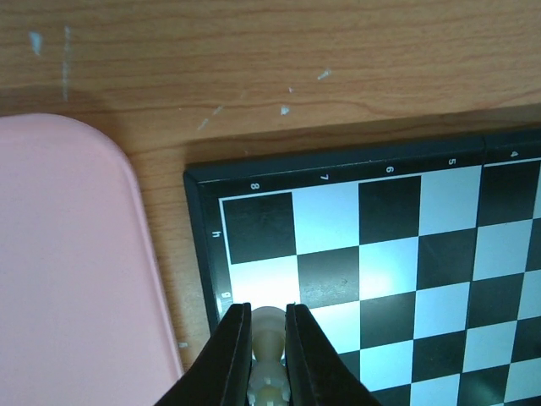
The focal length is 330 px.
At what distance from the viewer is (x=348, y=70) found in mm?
154

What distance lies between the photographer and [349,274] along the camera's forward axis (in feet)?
0.55

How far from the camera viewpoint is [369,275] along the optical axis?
16.9 cm

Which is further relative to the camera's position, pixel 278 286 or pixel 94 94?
pixel 278 286

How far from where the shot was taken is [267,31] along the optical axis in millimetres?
144

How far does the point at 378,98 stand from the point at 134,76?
11.2 cm

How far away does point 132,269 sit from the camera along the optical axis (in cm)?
16.4

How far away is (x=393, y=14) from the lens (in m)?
0.15

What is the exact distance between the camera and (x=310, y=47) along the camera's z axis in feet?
0.49

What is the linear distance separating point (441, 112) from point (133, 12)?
150 mm

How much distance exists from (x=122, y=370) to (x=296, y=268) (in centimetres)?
11.2

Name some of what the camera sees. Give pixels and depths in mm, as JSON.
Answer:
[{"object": "pink tray", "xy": [68, 271], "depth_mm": 160}]

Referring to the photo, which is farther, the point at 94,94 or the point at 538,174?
the point at 538,174

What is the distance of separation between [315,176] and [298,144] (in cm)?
2.1

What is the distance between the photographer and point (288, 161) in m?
0.15

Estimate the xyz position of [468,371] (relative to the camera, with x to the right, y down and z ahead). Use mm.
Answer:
(122, 101, 199)

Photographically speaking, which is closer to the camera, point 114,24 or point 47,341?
point 114,24

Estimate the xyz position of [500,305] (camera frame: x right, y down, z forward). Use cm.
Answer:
(13.4, 5.8, 18.7)
